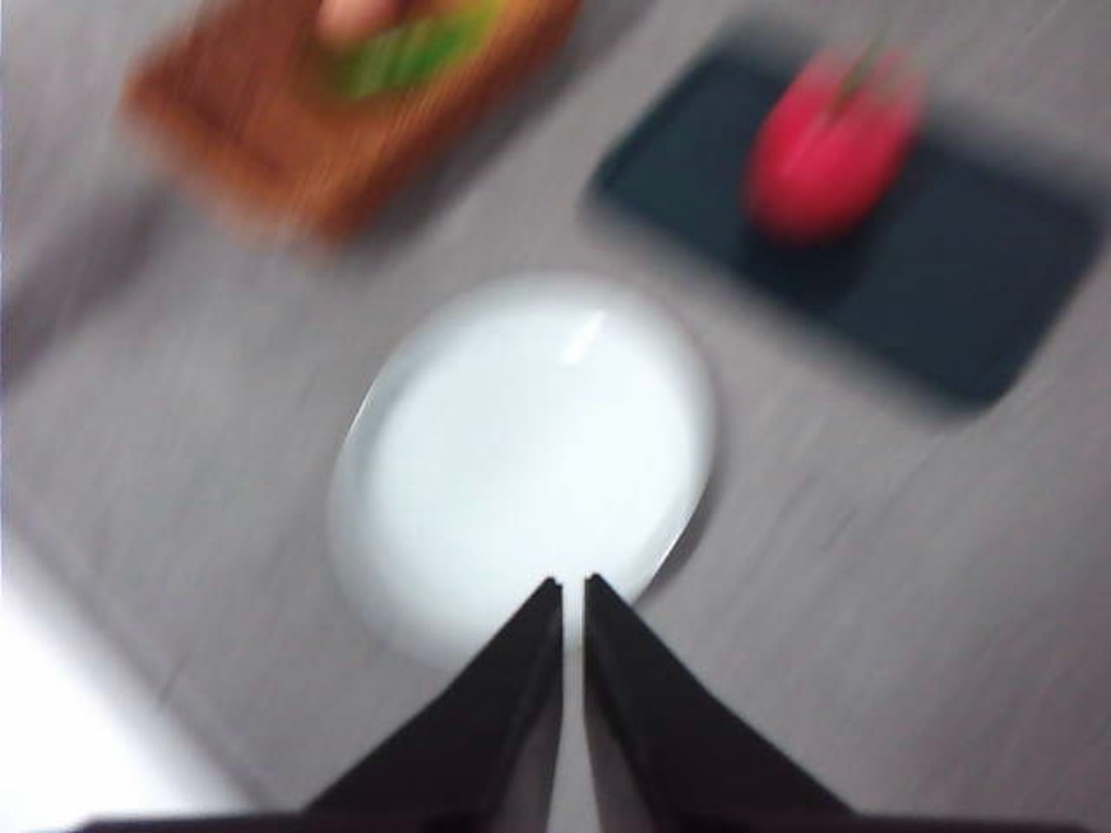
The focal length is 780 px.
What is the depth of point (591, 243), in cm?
48.2
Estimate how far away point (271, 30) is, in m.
0.55
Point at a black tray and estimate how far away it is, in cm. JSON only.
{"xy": [957, 278], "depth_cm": 43.1}
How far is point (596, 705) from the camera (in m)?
0.10
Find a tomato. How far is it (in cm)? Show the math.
Location: (832, 150)
Endpoints: (774, 104), (886, 186)
Apparent span = sqrt((886 - 774)^2 + (186 - 104)^2) = 139 px
Physical span ≈ 7.3 cm
Distance from the camera = focal length * physical span / apparent span = 780 * 7.3 / 139 = 41.0 cm
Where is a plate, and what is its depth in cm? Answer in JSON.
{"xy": [519, 455], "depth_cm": 41.5}
